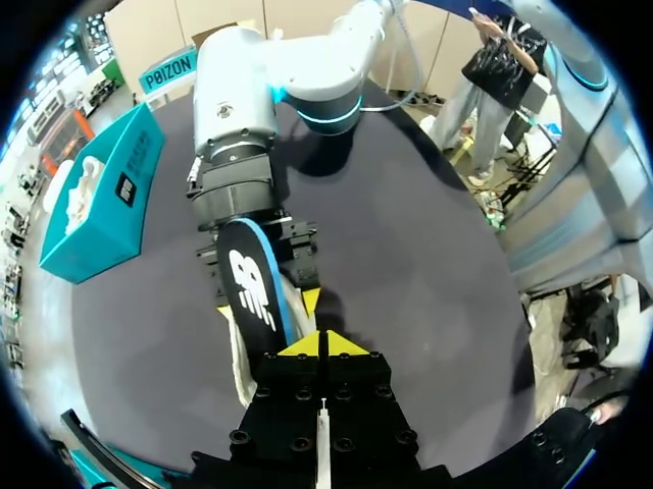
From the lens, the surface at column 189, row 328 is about 24.9 centimeters away.
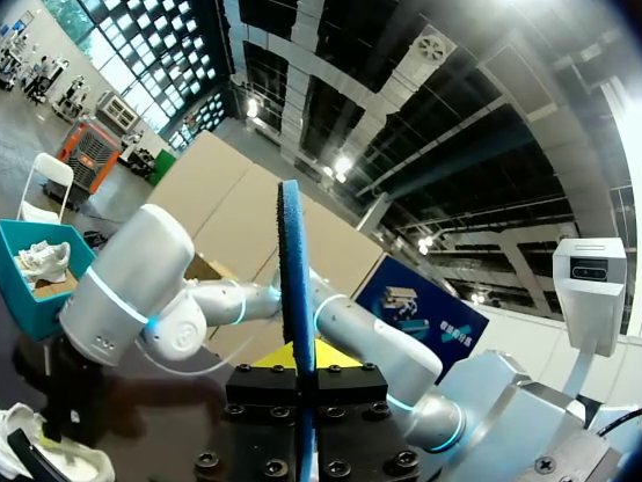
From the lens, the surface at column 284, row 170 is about 848.6 centimeters away.
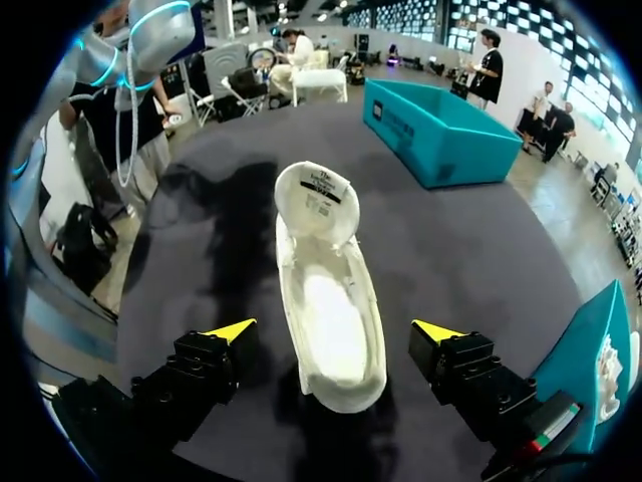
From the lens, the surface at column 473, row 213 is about 35.4 centimeters away.
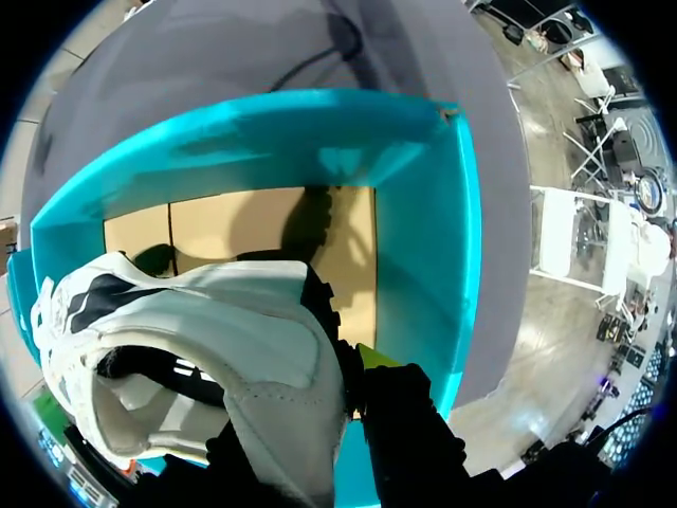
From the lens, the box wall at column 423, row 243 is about 10.8 centimeters away.
